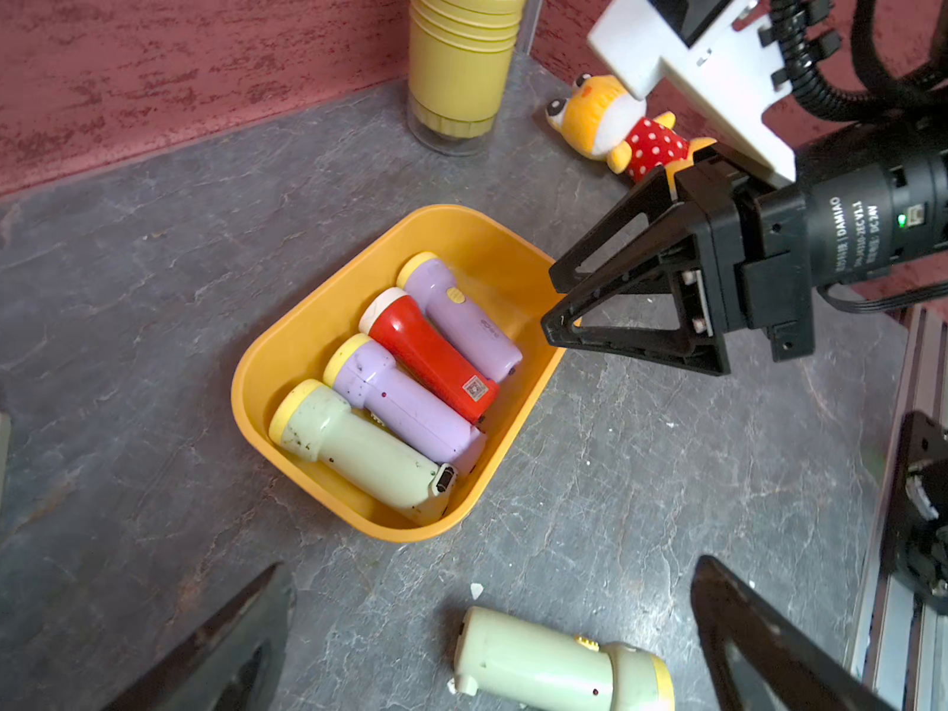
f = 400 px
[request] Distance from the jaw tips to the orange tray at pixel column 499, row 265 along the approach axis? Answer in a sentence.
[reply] Along the gripper's pointing direction, the orange tray at pixel column 499, row 265 lies ahead of the fingertips by 30.2 cm.
